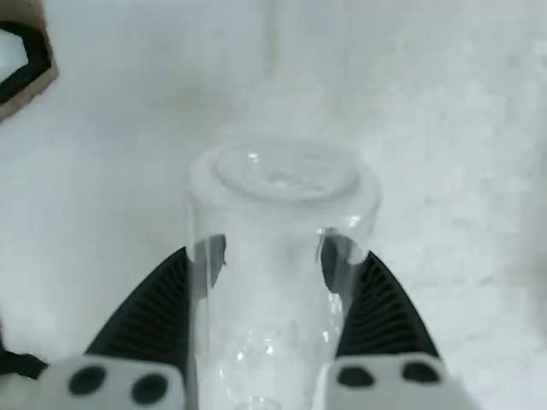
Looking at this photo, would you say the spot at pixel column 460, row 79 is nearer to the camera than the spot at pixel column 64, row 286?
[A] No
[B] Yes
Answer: [B]
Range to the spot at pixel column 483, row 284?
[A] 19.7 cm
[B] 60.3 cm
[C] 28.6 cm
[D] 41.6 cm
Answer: [A]
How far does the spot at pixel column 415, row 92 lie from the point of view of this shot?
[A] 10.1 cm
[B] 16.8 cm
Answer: [B]
